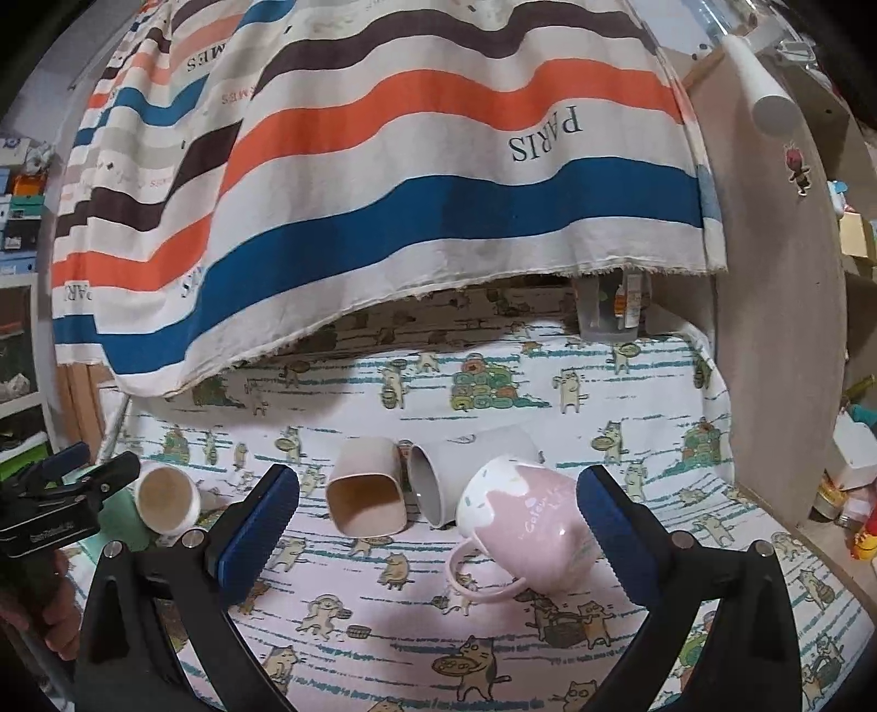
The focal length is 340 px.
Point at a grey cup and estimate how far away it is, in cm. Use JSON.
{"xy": [466, 466], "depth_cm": 28.2}
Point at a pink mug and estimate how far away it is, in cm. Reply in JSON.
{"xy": [525, 520], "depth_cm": 19.2}
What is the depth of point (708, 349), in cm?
31.4
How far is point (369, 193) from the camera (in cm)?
31.5
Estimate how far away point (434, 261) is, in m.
0.291
